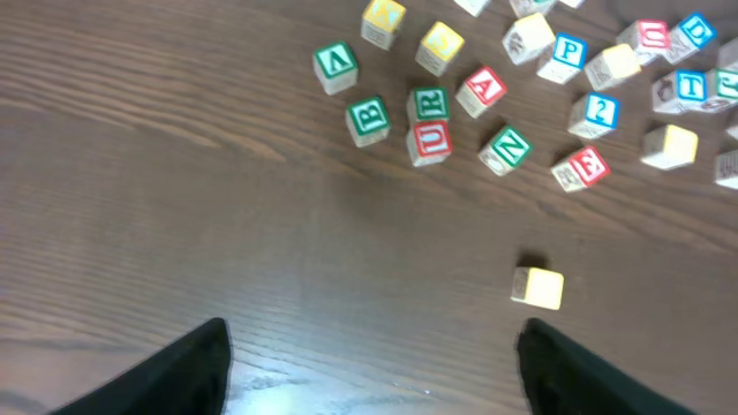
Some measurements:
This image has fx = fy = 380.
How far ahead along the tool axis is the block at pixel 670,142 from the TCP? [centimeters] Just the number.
26.9
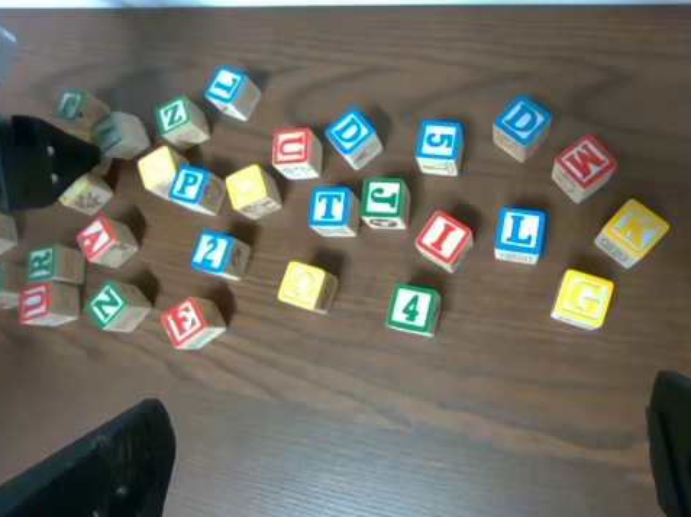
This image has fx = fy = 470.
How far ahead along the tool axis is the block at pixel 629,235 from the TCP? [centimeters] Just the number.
20.9
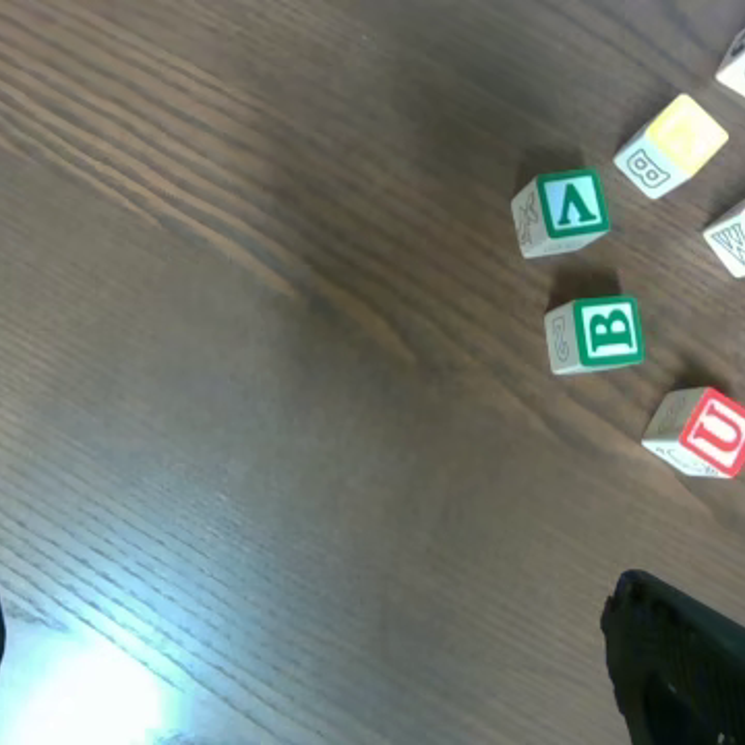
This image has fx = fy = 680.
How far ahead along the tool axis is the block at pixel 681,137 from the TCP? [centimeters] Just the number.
25.4
